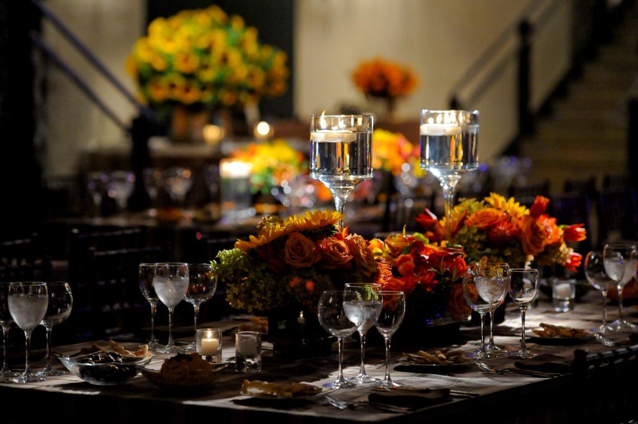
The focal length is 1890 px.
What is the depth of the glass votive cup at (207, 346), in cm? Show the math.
Endpoints: (210, 328), (210, 362)
Real span ~ 7.9 cm
Apparent span = 362 - 328 = 34 px
Distance from the camera = focal length * real span / apparent span = 1890 * 7.9 / 34 = 439.1 cm
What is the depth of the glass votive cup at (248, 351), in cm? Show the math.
Endpoints: (248, 331), (248, 372)
Real span ~ 9.3 cm
Apparent span = 372 - 331 = 41 px
Distance from the camera = focal length * real span / apparent span = 1890 * 9.3 / 41 = 428.7 cm
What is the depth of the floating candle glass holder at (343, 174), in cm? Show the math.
Endpoints: (343, 114), (341, 224)
Real span ~ 29.2 cm
Apparent span = sqrt((343 - 341)**2 + (224 - 114)**2) = 110 px
Distance from the camera = focal length * real span / apparent span = 1890 * 29.2 / 110 = 501.7 cm
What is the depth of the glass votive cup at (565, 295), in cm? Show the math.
Endpoints: (563, 279), (563, 312)
Real span ~ 10.3 cm
Apparent span = 312 - 279 = 33 px
Distance from the camera = focal length * real span / apparent span = 1890 * 10.3 / 33 = 589.9 cm
